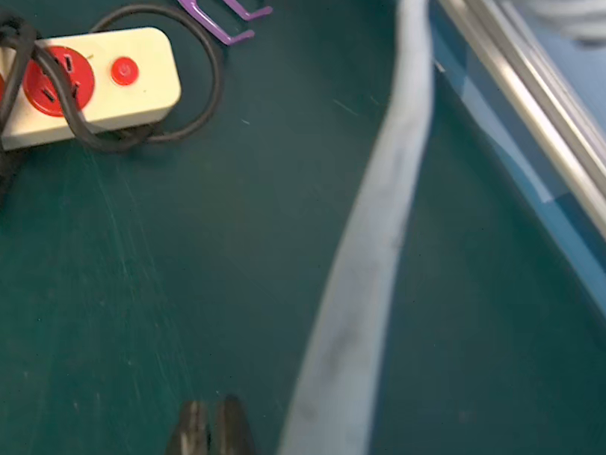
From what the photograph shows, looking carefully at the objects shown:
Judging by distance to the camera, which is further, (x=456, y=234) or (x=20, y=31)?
(x=456, y=234)

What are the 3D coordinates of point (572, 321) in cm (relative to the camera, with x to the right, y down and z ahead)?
(22.2, 6.8, 49.9)

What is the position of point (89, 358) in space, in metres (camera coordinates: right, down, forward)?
(-0.118, 0.066, 0.270)

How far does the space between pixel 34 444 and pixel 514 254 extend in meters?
0.399

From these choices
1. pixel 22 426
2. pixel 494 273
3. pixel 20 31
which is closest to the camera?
pixel 20 31

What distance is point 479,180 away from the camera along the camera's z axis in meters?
0.488

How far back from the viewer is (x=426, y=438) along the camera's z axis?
382 mm

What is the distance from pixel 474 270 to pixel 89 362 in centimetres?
31.3

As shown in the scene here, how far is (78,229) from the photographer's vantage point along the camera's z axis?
0.281 meters

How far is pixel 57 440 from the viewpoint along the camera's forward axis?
25.4 centimetres

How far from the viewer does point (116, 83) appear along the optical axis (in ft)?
0.844

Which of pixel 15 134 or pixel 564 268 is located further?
pixel 564 268

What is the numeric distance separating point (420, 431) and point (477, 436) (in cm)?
5.1

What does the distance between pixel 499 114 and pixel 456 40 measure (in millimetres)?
73

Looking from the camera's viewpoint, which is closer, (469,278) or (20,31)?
(20,31)

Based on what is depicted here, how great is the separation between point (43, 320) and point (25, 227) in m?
0.050

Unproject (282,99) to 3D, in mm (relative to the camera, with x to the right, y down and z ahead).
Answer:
(-18, -95, 392)

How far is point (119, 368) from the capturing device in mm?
279

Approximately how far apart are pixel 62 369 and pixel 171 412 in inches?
2.58

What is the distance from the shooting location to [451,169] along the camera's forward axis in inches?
18.62

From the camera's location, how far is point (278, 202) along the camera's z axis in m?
0.365

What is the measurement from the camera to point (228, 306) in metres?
0.324

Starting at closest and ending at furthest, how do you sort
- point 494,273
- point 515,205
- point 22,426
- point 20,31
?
point 20,31
point 22,426
point 494,273
point 515,205
